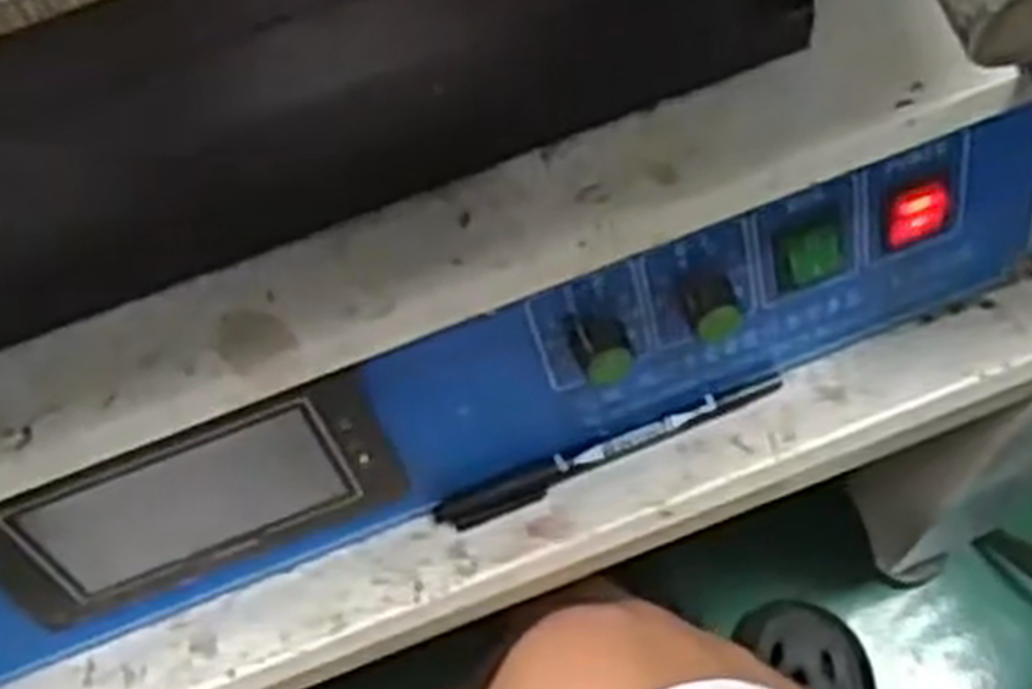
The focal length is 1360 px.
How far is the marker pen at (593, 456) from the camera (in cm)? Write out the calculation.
Edges: (435, 522), (780, 379)
Real span parallel to the image plane ~ 14.1 cm
Apparent span = sqrt((780 - 435)**2 + (522 - 379)**2) = 373 px
Distance from the camera = focal length * real span / apparent span = 1360 * 14.1 / 373 = 51.4 cm
